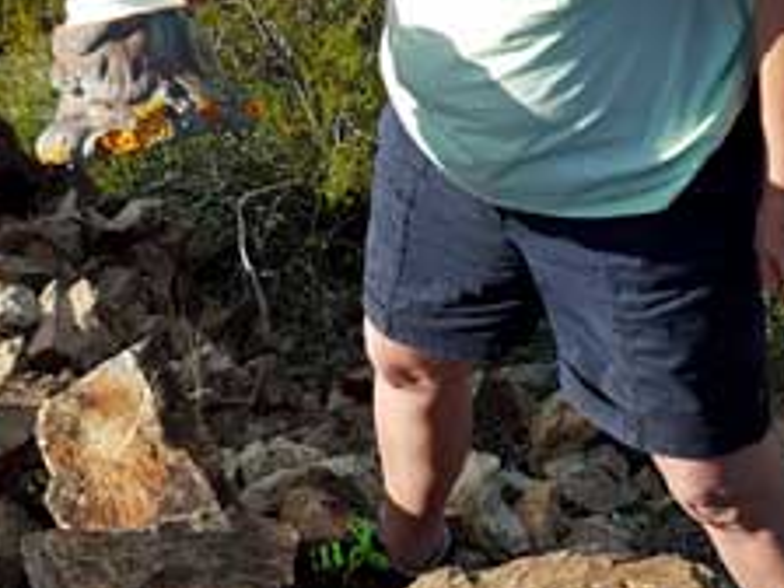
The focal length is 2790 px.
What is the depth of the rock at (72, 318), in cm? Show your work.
Edge pixels: (26, 344), (120, 344)
Real size ≈ 15.8 cm
Size in pixels = 120 - 26 = 94 px
Depth = focal length × real size / size in pixels = 2790 × 15.8 / 94 = 469.0 cm
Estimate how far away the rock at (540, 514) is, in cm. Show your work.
Edge pixels: (530, 478), (546, 550)
Real size ≈ 11.6 cm
Size in pixels = √((546 - 530)² + (550 - 478)²) = 74 px
Depth = focal length × real size / size in pixels = 2790 × 11.6 / 74 = 437.4 cm
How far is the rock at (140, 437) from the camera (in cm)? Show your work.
Edge pixels: (34, 441), (208, 441)
Real size ≈ 25.1 cm
Size in pixels = 208 - 34 = 174 px
Depth = focal length × real size / size in pixels = 2790 × 25.1 / 174 = 402.5 cm
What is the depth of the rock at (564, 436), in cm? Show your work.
Edge pixels: (531, 463), (599, 434)
Real size ≈ 12.8 cm
Size in pixels = √((599 - 531)² + (463 - 434)²) = 74 px
Depth = focal length × real size / size in pixels = 2790 × 12.8 / 74 = 482.6 cm
